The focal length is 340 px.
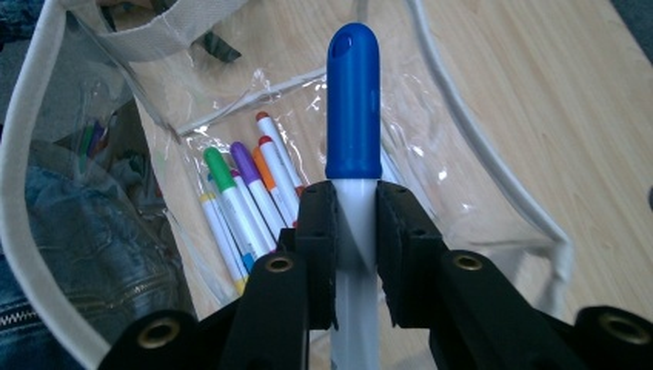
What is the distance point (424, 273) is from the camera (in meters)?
0.077

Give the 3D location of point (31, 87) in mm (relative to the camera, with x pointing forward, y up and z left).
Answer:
(137, 40, 122)

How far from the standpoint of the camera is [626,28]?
1.407ft

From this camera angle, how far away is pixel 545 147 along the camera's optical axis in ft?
1.244

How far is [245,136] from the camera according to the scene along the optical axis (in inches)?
13.89

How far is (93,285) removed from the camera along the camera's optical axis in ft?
0.978

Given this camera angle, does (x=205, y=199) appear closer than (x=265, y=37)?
Yes

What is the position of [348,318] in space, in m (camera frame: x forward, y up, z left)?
(0.103, -0.041, -0.007)

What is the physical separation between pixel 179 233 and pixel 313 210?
27.6 centimetres

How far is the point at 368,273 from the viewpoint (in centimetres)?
10.5

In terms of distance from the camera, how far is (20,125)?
0.135 meters

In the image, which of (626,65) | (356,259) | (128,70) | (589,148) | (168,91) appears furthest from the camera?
(626,65)

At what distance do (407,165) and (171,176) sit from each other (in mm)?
244

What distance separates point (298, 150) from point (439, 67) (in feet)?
0.706

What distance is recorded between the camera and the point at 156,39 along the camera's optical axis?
192mm

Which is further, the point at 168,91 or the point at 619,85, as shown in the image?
the point at 619,85

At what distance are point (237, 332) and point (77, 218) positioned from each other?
364mm
